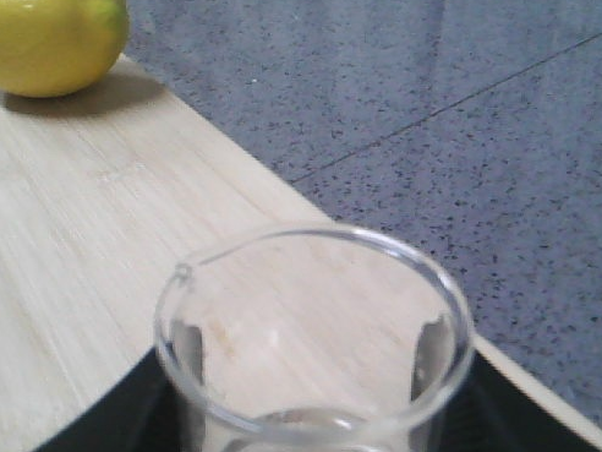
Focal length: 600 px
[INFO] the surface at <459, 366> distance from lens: 3.8 inches
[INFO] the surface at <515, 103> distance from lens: 11.6 inches
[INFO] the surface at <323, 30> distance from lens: 15.0 inches
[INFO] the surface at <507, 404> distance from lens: 3.4 inches
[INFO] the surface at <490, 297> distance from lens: 7.7 inches
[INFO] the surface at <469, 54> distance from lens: 13.5 inches
